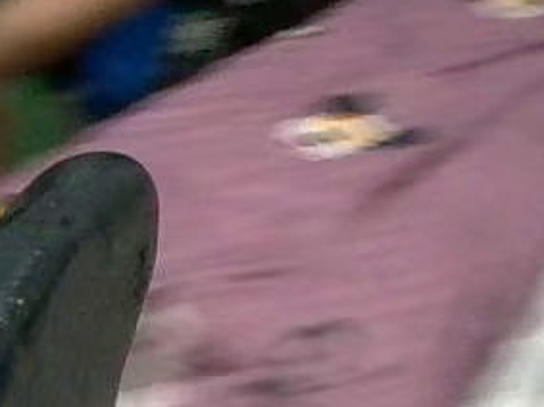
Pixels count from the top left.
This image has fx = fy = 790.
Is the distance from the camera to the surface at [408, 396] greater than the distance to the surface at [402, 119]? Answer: no
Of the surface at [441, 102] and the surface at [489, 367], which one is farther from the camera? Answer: surface at [441, 102]
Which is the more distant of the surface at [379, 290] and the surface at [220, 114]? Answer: surface at [220, 114]
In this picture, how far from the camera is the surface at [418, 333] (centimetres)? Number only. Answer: 49.7
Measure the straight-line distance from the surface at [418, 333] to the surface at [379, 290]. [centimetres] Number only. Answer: 5.1
